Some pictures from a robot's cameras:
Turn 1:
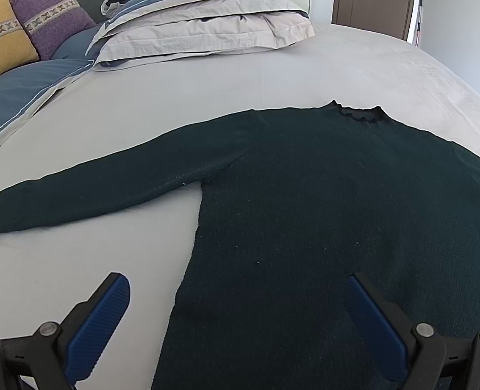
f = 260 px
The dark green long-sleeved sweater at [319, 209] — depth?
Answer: 267 millimeters
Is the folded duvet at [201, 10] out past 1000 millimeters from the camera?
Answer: no
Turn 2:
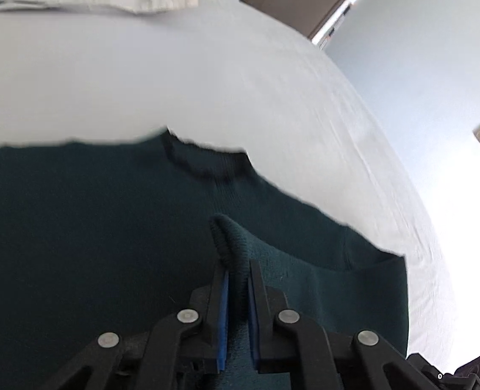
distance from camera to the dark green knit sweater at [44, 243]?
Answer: 136 millimeters
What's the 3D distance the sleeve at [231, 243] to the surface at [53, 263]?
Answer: 120 millimeters
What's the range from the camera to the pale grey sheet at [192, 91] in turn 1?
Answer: 498 millimeters
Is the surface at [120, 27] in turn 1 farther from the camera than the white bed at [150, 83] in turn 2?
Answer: yes
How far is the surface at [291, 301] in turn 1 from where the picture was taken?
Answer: 195 millimeters
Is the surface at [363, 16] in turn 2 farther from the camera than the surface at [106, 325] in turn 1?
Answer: yes
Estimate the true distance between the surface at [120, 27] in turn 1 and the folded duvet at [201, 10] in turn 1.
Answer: 260 millimeters
